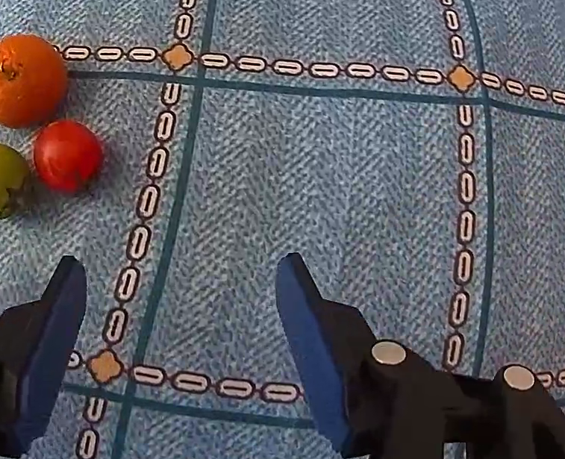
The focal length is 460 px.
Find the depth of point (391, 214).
The depth is 0.18m.
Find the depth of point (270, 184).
The depth is 0.18m.
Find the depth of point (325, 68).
The depth is 0.19m.
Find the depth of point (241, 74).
The depth is 0.19m.
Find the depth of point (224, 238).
The depth is 0.17m.
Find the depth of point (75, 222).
The depth is 0.16m.
